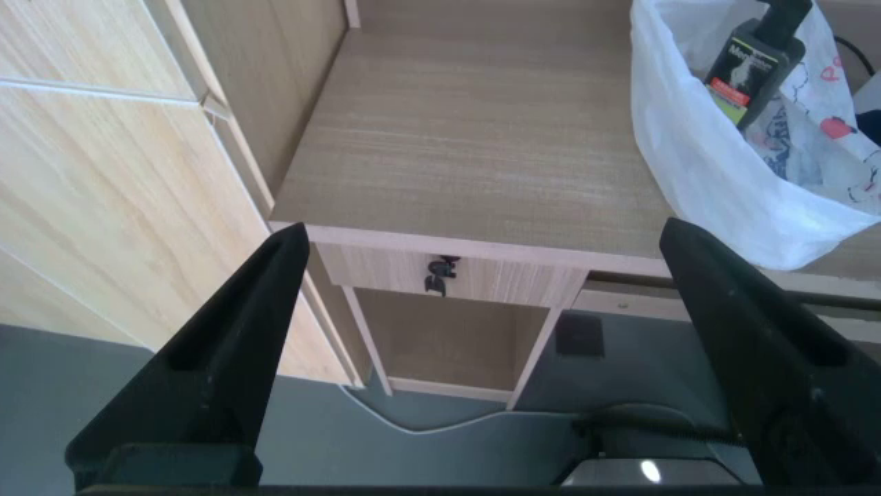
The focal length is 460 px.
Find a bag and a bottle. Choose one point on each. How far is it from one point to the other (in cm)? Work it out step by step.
Bag: pixel (772, 185), depth ~ 32.5 cm
Bottle: pixel (760, 57), depth ~ 42.4 cm
Difference across the image ~ 14.9 cm
Depth difference = 42.4 - 32.5 = 9.9 cm
Total distance = sqrt(difference across the image**2 + depth difference**2) = sqrt(14.9**2 + 9.9**2) = 17.9 cm
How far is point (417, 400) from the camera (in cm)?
104.1
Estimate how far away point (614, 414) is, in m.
1.03
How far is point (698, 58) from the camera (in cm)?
53.6
